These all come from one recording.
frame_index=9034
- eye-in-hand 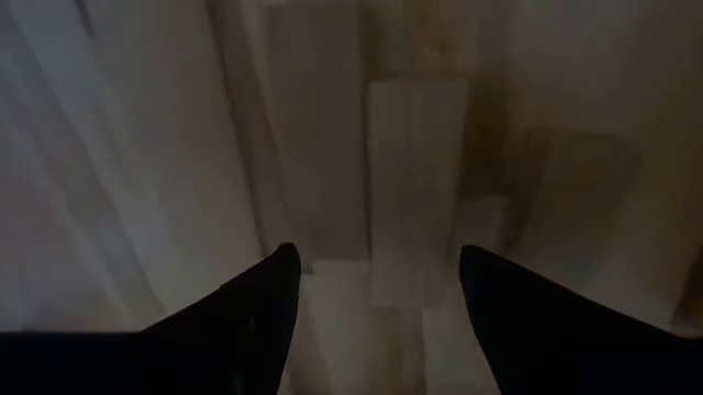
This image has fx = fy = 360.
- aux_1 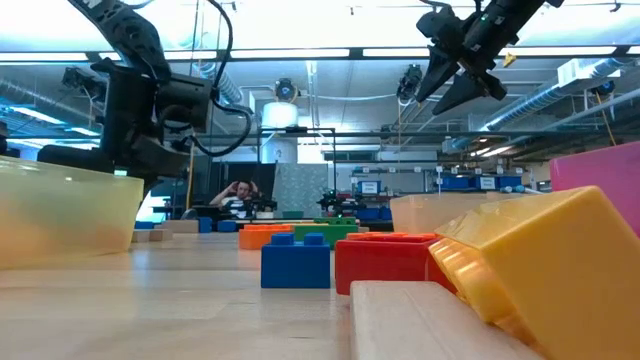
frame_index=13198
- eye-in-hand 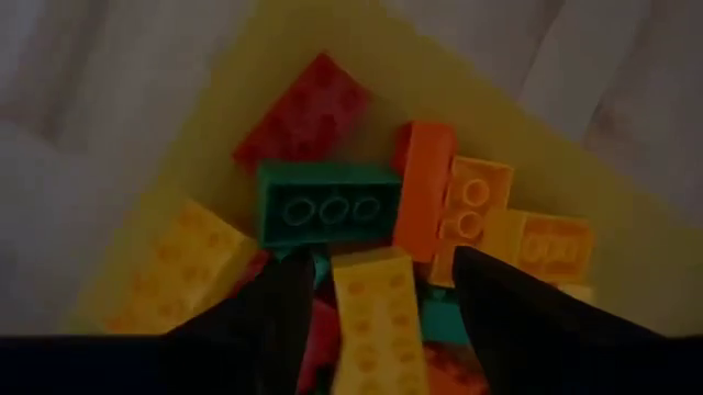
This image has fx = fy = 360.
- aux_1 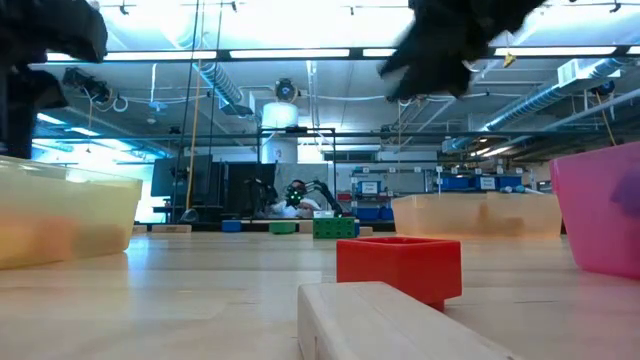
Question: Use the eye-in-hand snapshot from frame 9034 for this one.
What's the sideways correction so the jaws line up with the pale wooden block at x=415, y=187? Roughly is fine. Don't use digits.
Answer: Right ten millimetres.

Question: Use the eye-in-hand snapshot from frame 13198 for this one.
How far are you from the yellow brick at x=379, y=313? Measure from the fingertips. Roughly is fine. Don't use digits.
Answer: Forty-six millimetres.

